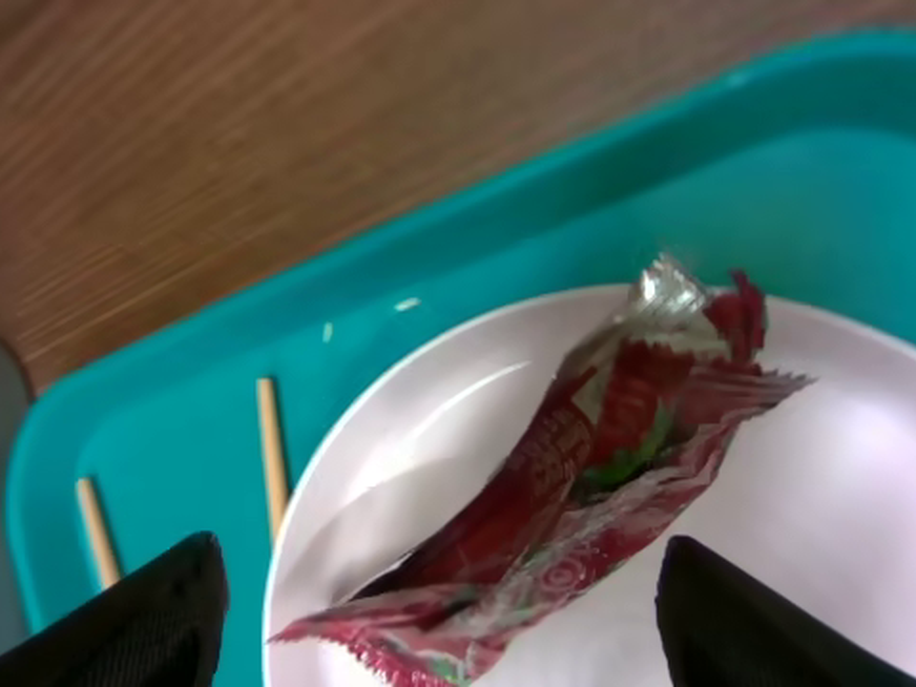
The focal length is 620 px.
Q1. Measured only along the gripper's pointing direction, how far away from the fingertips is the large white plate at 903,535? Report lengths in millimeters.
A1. 27 millimeters.

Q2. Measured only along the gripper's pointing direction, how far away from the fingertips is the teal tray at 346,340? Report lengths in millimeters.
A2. 87 millimeters.

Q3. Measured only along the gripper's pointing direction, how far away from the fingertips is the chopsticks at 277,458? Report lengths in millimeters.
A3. 79 millimeters.

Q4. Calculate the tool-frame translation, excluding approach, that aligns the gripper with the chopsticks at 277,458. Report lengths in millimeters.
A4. Left: 48 millimeters, down: 36 millimeters.

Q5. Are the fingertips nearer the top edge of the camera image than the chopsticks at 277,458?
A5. Nope.

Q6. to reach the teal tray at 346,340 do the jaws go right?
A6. Nope.

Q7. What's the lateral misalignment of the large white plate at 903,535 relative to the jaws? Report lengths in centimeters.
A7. Right: 9.6 centimeters.

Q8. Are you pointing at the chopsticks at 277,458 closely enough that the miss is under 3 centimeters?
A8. Nope.

